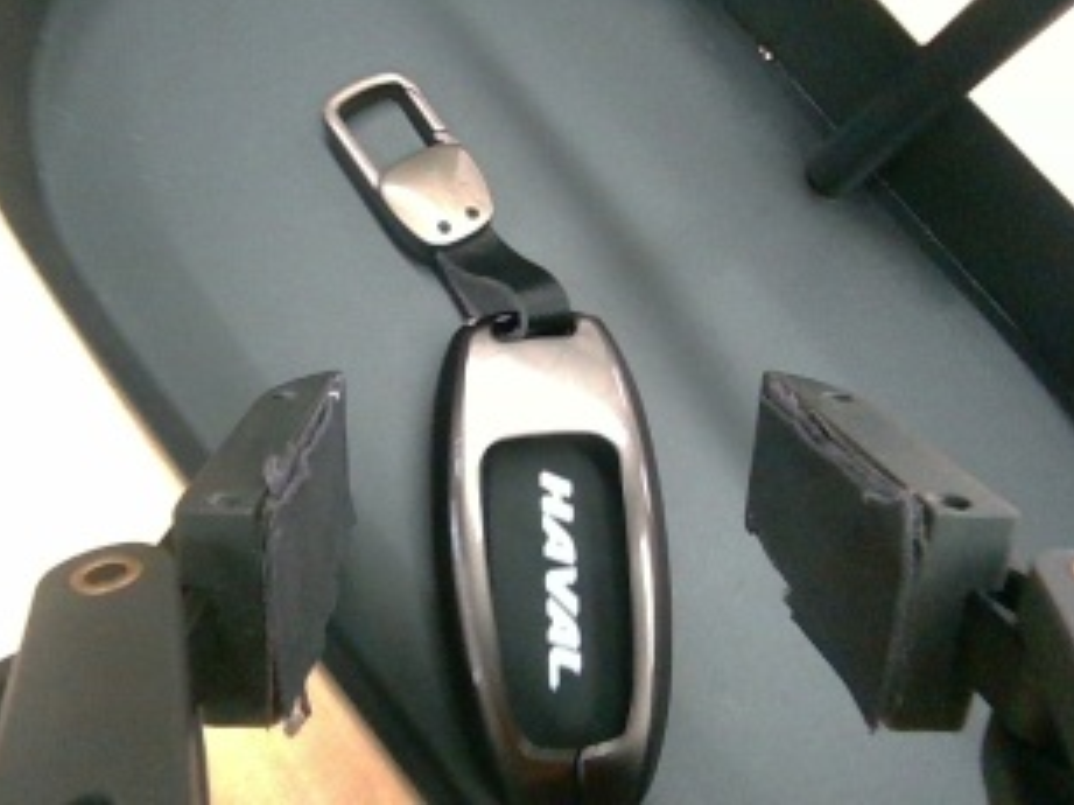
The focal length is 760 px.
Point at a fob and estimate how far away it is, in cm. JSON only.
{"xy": [554, 530], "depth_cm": 13.4}
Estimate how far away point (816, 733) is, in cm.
14.5
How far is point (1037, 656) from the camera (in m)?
0.061
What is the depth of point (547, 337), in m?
0.139
